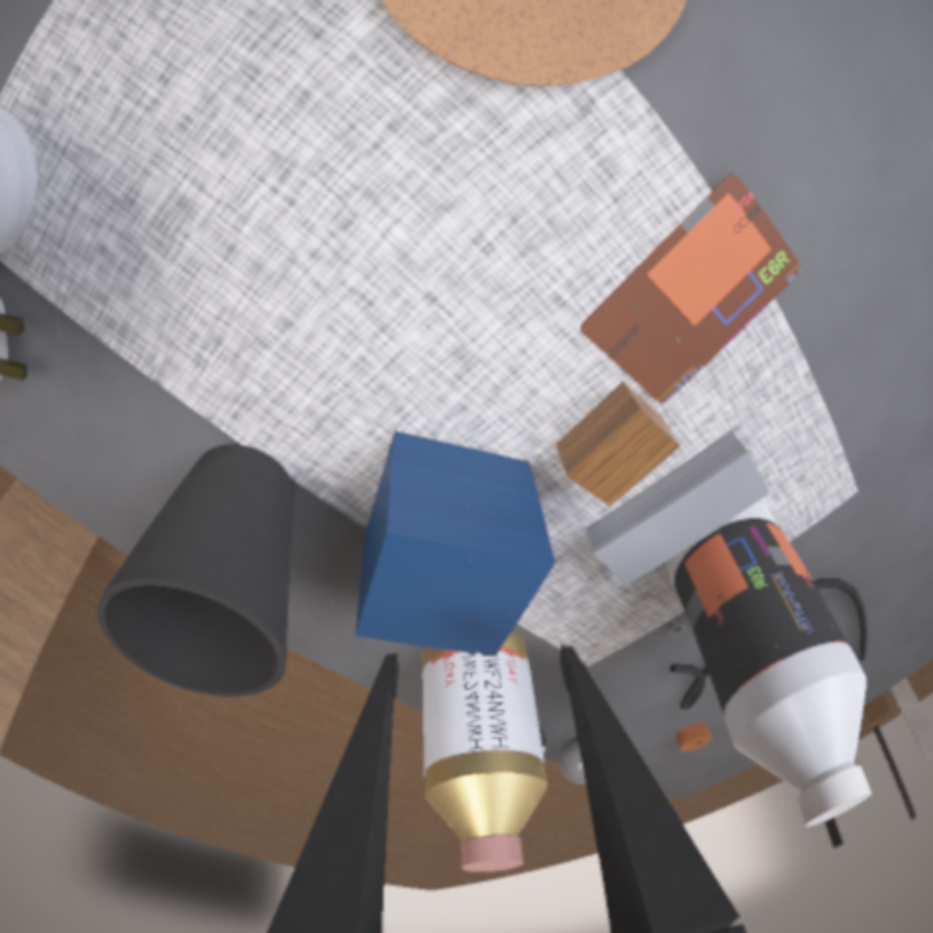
Operator: Tell the distance of the fingers tips to the cube at (451,547). (in millimetres) Just the number.
Robot: 37
Operator: how far the bottle at (483,749) from gripper fingers
(in millimetres) Just the number.
Robot: 106
Operator: The block at (616,445), left of the hand or right of it?
Robot: right
Operator: Along the approach axis only, how far from the fingertips to the block at (616,445), in millimetres? Just the number.
Robot: 59
Operator: What's the distance from my viewpoint to the card, in millimetres? Just the number.
Robot: 186
